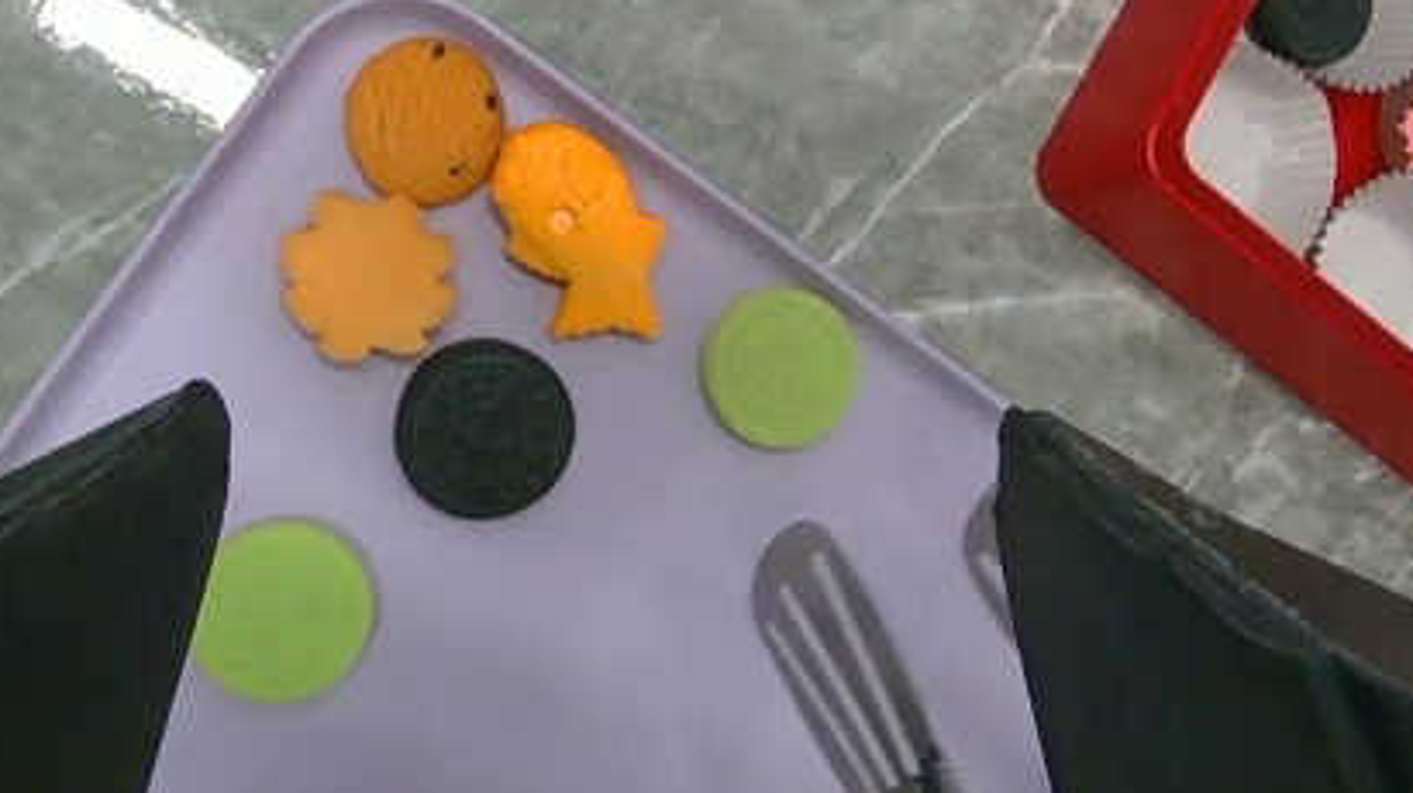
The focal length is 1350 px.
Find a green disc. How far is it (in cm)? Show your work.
Pixel: (287, 622)
Opposite edges: (264, 698), (312, 522)
Size in pixels = √((312 − 264)² + (698 − 522)²) = 182 px
Physical size ≈ 4.4 cm
Distance = focal length × physical size ÷ size in pixels = 1350 × 4.4 ÷ 182 = 32.6 cm
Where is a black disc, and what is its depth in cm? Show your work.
Pixel: (484, 415)
Opposite edges: (420, 365), (547, 492)
Size in pixels = √((547 − 420)² + (492 − 365)²) = 180 px
Physical size ≈ 4.6 cm
Distance = focal length × physical size ÷ size in pixels = 1350 × 4.6 ÷ 180 = 34.5 cm
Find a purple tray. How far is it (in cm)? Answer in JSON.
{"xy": [563, 736], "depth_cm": 35.5}
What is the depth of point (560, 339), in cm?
35.9
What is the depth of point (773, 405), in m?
0.371
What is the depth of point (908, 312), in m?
0.393
